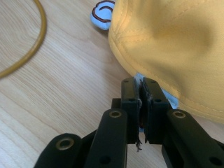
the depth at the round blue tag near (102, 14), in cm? 18.2 cm
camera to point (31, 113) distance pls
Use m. 0.151 m
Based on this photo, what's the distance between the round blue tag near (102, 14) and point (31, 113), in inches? 5.3 in
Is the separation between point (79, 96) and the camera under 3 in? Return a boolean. false
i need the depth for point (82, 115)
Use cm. 15.9 cm
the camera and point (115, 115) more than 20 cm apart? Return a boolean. false
